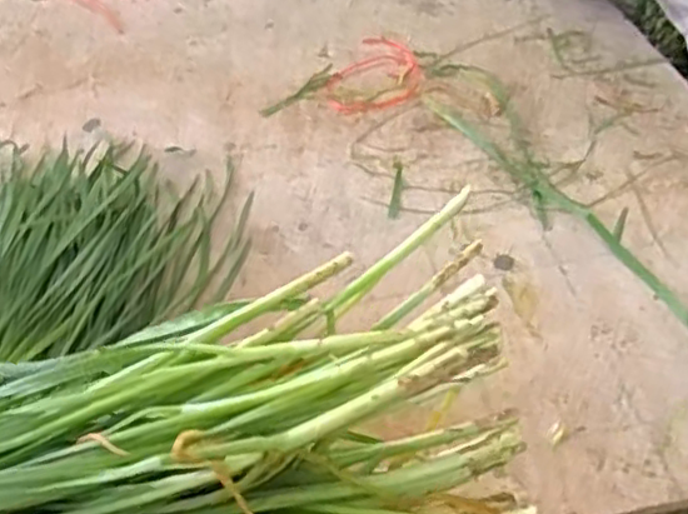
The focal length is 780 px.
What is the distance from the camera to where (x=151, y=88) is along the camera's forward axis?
86.2 centimetres

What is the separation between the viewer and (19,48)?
0.943 metres

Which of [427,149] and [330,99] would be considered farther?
[330,99]

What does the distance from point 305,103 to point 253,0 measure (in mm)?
240

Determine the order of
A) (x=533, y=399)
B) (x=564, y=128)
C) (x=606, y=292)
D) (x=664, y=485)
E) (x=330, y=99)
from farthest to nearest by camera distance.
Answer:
(x=330, y=99)
(x=564, y=128)
(x=606, y=292)
(x=533, y=399)
(x=664, y=485)

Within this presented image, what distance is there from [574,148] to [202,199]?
345mm

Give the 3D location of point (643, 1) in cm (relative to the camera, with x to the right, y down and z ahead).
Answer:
(33.3, -28.4, 86.4)

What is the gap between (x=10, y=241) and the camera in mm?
606

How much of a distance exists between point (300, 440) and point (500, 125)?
0.569 m

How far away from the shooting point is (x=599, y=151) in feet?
2.315

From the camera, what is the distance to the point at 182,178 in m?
0.739

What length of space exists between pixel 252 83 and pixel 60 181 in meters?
0.239

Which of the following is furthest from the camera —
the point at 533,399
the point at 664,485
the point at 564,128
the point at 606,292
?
the point at 564,128

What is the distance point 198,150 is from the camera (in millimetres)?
768

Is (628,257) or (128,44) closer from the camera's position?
(628,257)

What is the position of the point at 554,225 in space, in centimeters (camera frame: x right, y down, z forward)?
(17.5, -2.6, 64.7)

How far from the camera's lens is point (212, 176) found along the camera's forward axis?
0.737m

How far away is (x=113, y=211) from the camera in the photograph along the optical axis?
682mm

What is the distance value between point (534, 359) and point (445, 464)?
278mm

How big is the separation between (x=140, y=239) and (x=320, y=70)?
306 mm

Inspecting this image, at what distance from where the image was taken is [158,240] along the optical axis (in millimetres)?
667

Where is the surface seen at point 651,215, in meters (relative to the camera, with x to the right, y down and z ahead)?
(0.254, -0.034, 0.643)

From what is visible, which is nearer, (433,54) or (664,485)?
(664,485)
